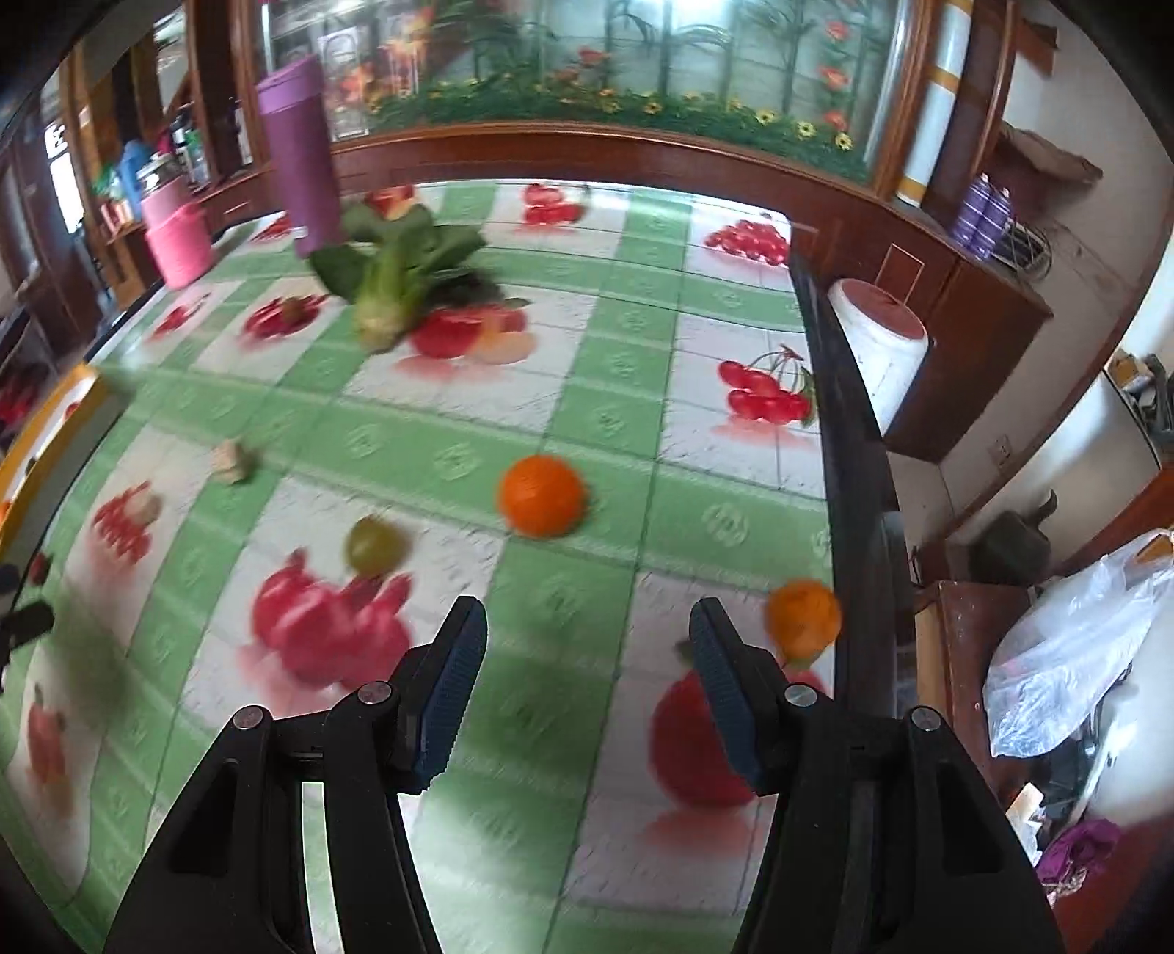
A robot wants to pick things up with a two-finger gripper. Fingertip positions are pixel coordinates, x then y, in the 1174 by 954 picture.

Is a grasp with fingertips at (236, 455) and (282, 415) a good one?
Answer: No

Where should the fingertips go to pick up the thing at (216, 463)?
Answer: [[213, 496], [264, 444]]

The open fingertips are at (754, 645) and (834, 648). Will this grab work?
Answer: Yes

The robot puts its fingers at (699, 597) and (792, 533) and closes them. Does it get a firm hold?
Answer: No

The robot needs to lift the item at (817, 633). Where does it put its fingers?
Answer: [[729, 661], [850, 598]]

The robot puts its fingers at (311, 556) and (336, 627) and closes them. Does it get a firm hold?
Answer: No

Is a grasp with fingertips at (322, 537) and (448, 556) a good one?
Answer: Yes

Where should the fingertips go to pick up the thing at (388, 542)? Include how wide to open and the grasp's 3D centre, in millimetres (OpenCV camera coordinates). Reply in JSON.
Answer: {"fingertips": [[338, 589], [416, 526]], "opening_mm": 46, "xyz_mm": [-90, 30, 181]}

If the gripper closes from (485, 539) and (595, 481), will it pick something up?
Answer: Yes

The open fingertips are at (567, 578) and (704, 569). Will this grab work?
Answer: No

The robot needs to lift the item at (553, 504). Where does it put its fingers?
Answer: [[475, 516], [607, 509]]

